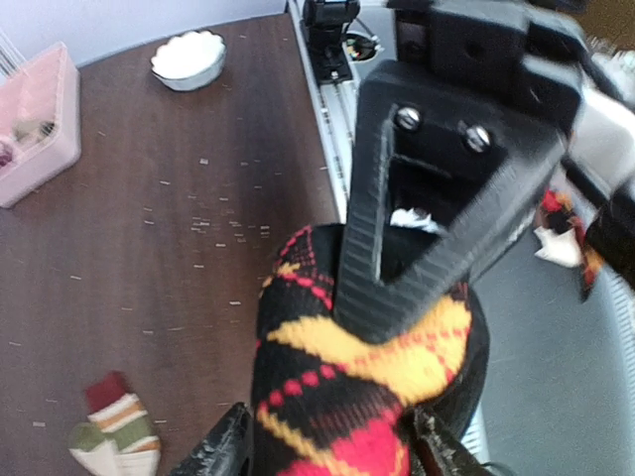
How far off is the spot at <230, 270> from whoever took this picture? About 0.432 m
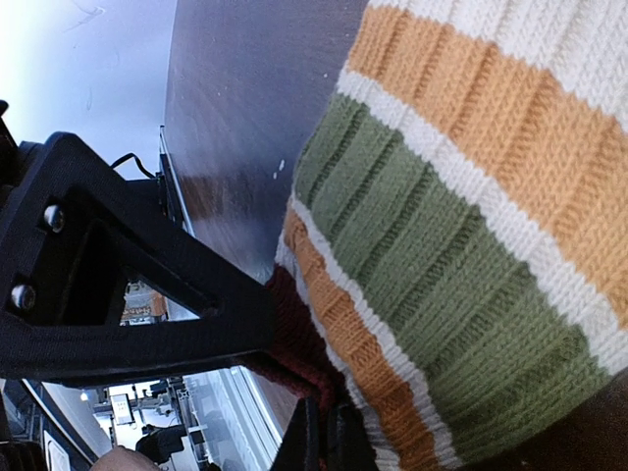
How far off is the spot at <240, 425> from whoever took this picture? About 0.217 m
